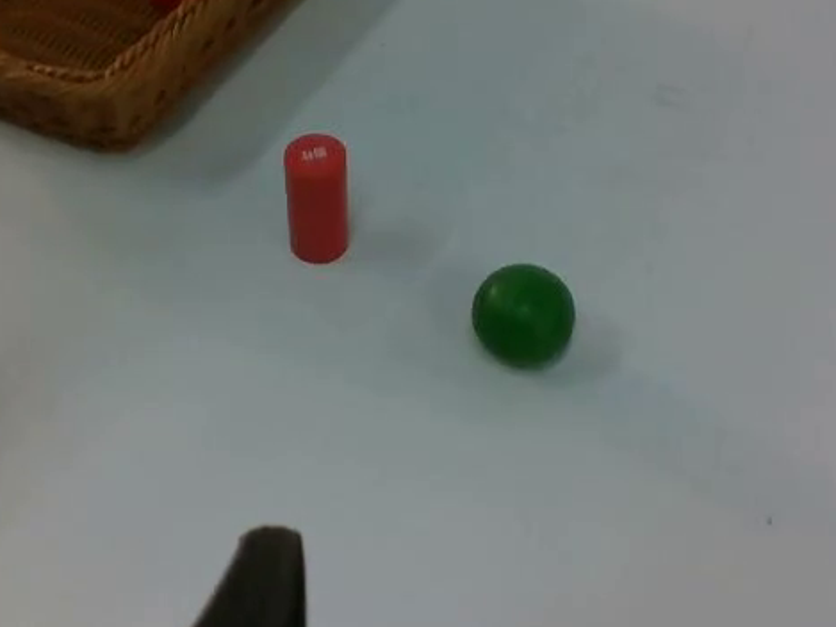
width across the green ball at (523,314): 4.3 centimeters.
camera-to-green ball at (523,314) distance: 46.0 centimeters.
